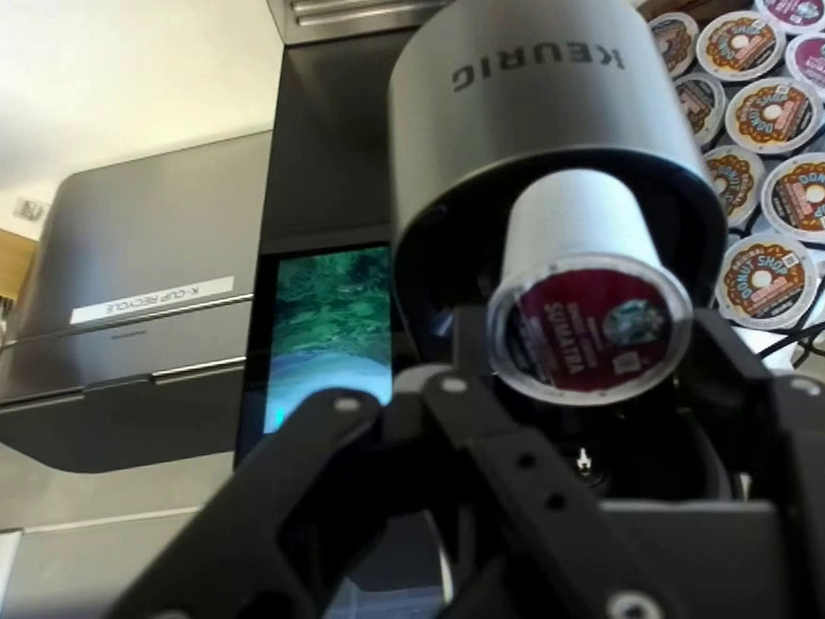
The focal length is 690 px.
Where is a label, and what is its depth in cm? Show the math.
Location: (152, 300)
Edges: (70, 318), (233, 283)
Size in pixels = √((233 − 70)² + (318 − 283)²) = 167 px
Actual size ≈ 11.9 cm
Depth = focal length × actual size / size in pixels = 690 × 11.9 / 167 = 49.2 cm
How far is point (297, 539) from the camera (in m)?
0.092
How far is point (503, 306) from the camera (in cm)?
16.0
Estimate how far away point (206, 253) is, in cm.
49.0
